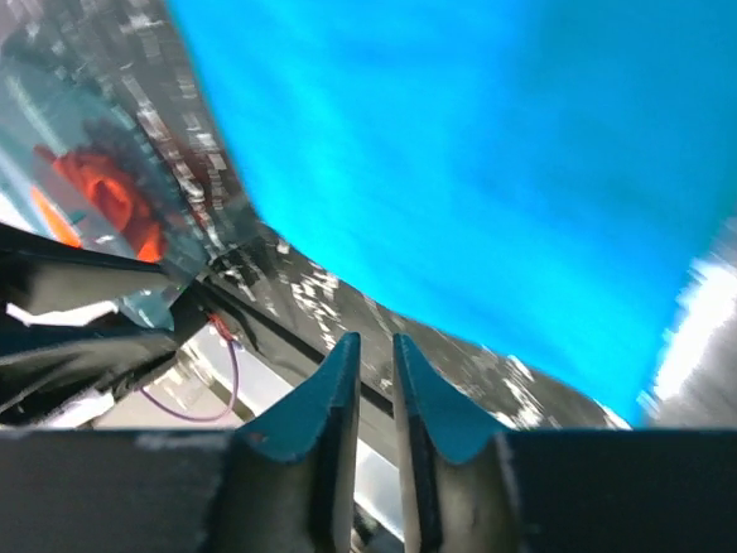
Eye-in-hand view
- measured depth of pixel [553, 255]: 165 millimeters
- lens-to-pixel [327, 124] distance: 197 millimeters
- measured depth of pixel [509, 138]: 144 millimeters
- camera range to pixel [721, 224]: 122 millimeters
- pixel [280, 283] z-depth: 392 millimeters
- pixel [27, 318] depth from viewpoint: 270 millimeters
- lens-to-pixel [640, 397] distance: 185 millimeters
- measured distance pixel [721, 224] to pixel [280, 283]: 313 millimeters
